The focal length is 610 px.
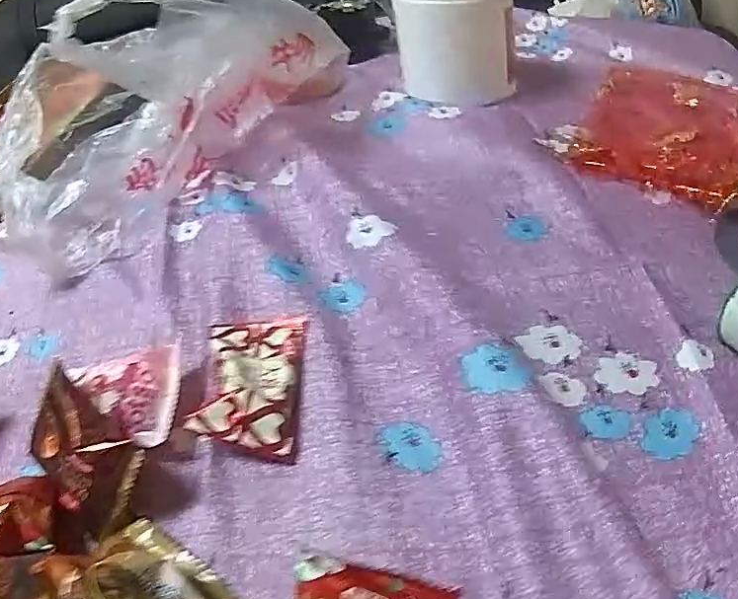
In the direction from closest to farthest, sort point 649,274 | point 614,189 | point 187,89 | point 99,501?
point 99,501, point 649,274, point 614,189, point 187,89

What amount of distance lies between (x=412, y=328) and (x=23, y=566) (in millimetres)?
174

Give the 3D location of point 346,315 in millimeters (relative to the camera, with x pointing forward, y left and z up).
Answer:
(275, 10, -7)

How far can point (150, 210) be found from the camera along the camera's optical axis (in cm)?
35.4

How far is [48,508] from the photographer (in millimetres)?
194

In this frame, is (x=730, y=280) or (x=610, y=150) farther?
(x=610, y=150)

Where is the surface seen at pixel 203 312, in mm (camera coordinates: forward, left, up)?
(292, 81, -5)

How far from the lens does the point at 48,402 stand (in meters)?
0.230

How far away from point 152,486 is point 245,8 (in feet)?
0.918

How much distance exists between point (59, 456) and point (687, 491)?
9.38 inches

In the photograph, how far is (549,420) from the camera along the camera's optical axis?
0.653 ft

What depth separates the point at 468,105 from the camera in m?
0.413

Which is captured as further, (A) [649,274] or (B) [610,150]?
(B) [610,150]

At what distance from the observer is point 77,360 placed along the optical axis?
28.4 centimetres

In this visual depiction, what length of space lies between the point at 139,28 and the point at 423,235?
4.570ft

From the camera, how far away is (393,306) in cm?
26.7

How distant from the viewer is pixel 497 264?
0.292 meters

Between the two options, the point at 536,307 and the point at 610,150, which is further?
the point at 610,150

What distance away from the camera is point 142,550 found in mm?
189

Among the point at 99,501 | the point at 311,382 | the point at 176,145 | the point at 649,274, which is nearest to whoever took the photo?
the point at 99,501

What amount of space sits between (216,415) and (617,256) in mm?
204

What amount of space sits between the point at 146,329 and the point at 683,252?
10.84 inches

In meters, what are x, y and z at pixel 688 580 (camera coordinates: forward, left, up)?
(0.164, -0.107, -0.086)
